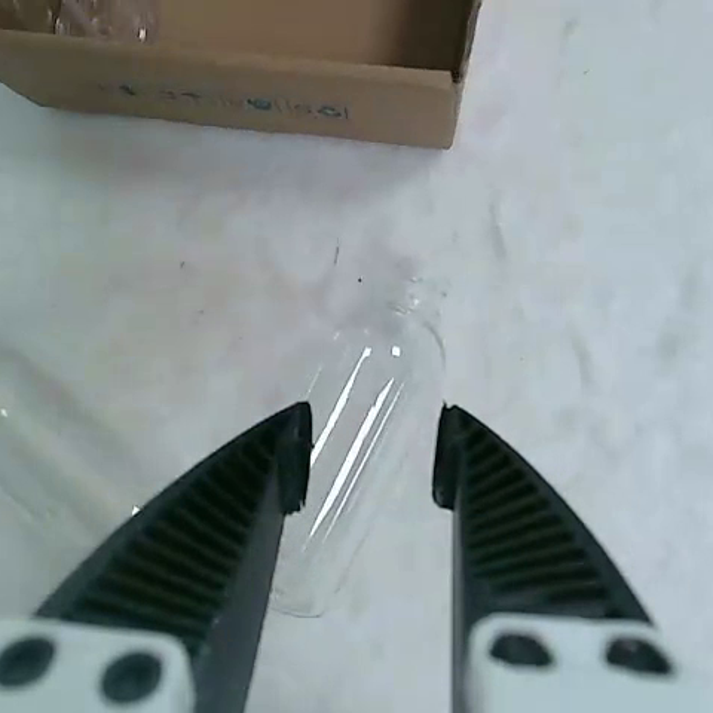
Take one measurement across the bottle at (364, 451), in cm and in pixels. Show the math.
True size ≈ 10.1 cm
Opposite edges: (342, 583), (390, 297)
Apparent size = √((390 - 342)² + (583 - 297)²) = 290 px
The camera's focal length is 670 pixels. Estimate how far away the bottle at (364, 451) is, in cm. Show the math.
Depth = focal length · true size / apparent size = 670 · 10.1 / 290 = 23.3 cm
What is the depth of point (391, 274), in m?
0.237
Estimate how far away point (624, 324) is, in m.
0.228
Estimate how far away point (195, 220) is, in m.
0.245
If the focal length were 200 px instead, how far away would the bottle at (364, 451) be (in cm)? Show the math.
Depth = focal length · true size / apparent size = 200 · 10.1 / 290 = 7.0 cm
